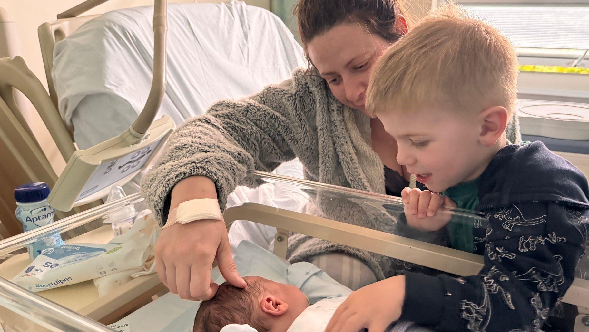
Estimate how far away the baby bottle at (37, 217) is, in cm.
96.3
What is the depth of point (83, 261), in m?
0.823
